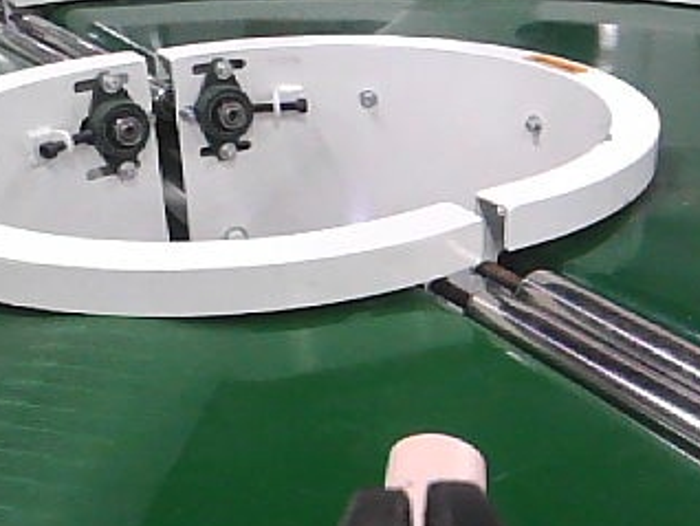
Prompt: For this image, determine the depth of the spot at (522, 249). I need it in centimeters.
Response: 75.0 centimeters

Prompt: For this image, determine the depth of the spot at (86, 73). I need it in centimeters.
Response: 106.4 centimeters

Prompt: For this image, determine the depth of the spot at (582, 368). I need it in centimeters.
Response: 59.5 centimeters

